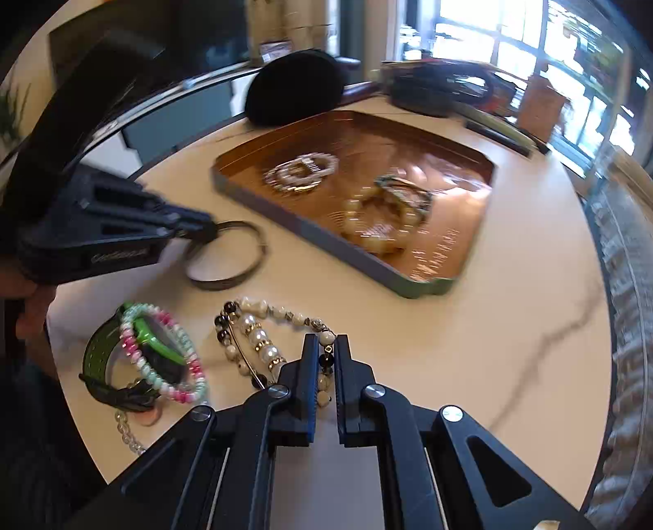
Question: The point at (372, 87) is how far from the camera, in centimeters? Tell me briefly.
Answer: The range from the camera to the point at (372, 87) is 47.0 cm.

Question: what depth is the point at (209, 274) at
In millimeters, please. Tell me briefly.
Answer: Measured from the camera, the point at (209, 274) is 166 mm away.

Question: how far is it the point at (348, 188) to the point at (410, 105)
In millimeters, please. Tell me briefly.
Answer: distance from the point at (348, 188) to the point at (410, 105) is roughly 338 mm

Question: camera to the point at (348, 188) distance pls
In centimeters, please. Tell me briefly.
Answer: From the lens, the point at (348, 188) is about 22.6 cm away.

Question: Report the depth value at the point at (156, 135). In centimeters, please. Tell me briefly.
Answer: Seen from the camera, the point at (156, 135) lies at a depth of 83.1 cm.

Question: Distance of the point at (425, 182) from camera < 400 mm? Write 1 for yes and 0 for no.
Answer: 1

